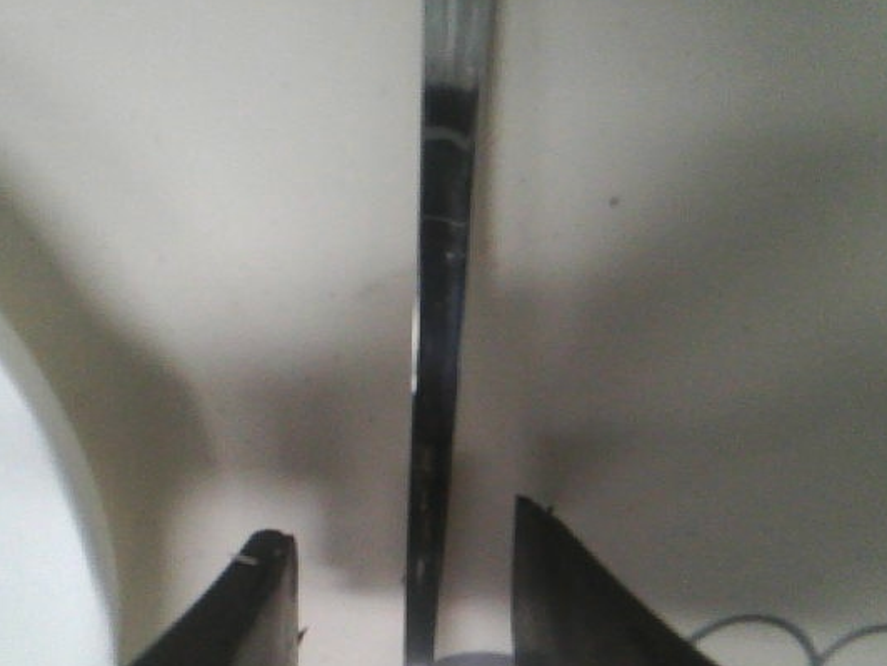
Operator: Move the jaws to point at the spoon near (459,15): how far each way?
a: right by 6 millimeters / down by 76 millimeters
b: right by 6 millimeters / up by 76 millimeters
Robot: b
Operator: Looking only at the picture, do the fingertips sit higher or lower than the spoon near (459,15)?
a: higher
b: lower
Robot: b
